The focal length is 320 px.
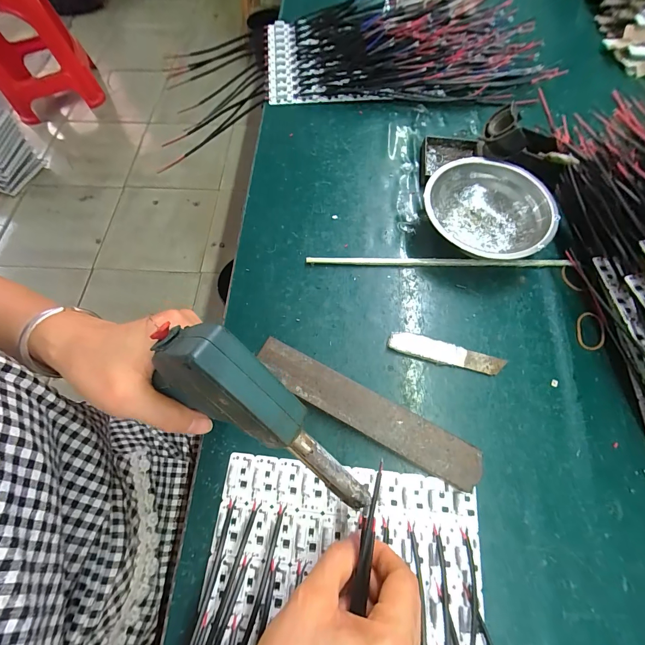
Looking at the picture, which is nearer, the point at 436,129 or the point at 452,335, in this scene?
the point at 452,335

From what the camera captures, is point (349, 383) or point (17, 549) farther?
point (349, 383)

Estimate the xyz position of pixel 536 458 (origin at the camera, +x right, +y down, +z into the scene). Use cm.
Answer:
(17.6, 11.2, 26.6)

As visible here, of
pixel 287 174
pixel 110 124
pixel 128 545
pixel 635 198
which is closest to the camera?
pixel 128 545

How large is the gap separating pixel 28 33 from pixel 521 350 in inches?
78.58

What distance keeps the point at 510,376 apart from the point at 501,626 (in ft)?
0.597

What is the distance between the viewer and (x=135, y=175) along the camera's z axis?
4.232 ft

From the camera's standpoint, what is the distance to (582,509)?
0.251 m

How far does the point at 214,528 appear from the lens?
24.3 cm

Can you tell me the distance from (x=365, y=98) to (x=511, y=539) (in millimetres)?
512

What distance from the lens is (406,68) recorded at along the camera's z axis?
420mm

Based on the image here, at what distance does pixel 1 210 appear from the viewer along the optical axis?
3.897 feet

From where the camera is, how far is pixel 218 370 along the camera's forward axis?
0.166 metres

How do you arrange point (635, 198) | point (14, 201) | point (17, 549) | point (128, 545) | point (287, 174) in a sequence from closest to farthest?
point (17, 549)
point (128, 545)
point (635, 198)
point (287, 174)
point (14, 201)

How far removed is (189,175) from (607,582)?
1417 mm

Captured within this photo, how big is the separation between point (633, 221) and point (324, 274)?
292mm

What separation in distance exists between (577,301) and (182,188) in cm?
127.6

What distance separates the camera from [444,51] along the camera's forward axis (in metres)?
0.423

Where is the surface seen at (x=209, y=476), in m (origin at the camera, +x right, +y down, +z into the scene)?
(-0.091, 0.124, 0.261)

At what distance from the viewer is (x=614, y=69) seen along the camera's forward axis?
0.478 m

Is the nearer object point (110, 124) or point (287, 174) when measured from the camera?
point (287, 174)

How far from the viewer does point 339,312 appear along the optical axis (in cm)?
31.7

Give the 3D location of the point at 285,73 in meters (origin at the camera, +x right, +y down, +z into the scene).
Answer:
(-0.052, -0.343, 0.444)
